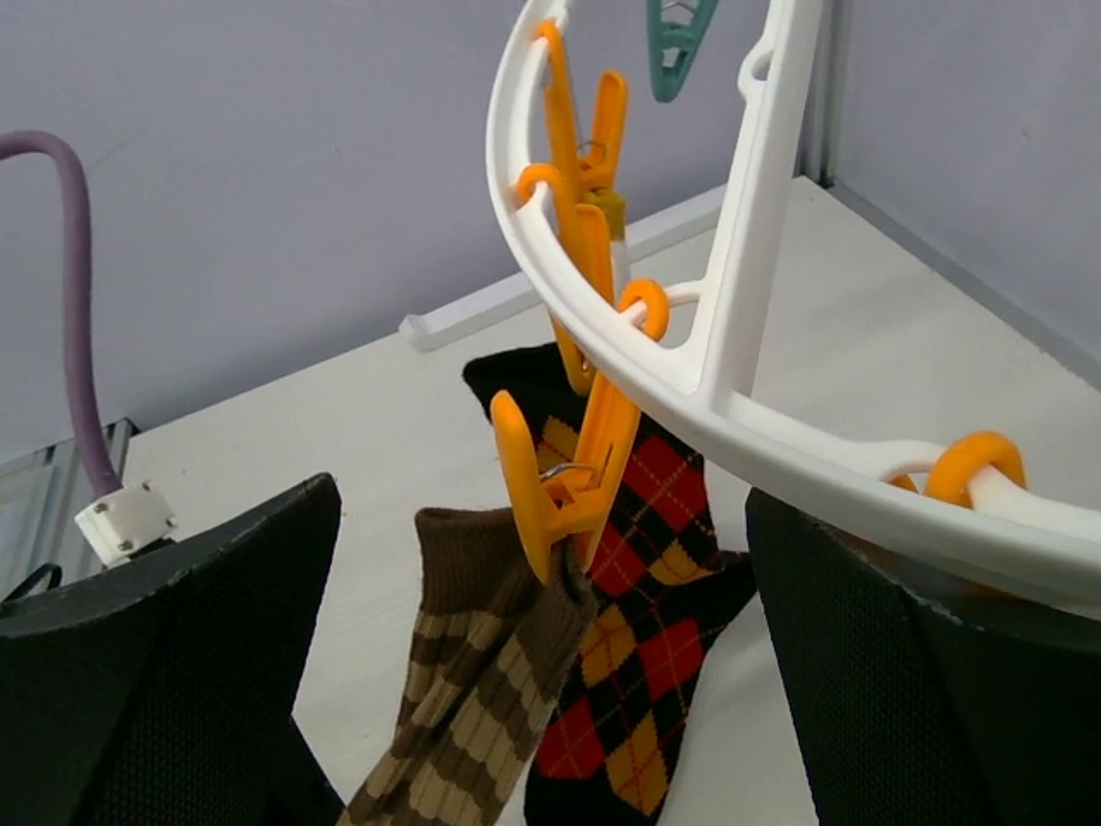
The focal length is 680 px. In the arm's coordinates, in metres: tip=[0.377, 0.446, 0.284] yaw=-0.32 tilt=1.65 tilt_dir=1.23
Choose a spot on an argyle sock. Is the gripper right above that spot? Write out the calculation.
Argyle sock: at (621, 704)
Where the gripper would land: (643, 806)
Gap right in the image ≈ -0.004 m
Gap up in the image ≈ 0.038 m
Image right, in the arm's axes = (cos(yaw), sin(yaw)) = (cos(-0.32), sin(-0.32)) = (0.949, -0.315)
Image up, in the arm's axes = (-sin(yaw), cos(yaw)) = (0.315, 0.949)
Move = gap right * image right + gap up * image up = -0.004 * (0.949, -0.315) + 0.038 * (0.315, 0.949) = (0.008, 0.037) m
Target = tip + move = (0.377, 0.446) + (0.008, 0.037) = (0.385, 0.483) m
Distance to move = sqrt(0.008^2 + 0.037^2) = 0.038 m
Lined up (within 0.02 m)? 0.038 >= 0.02, so no
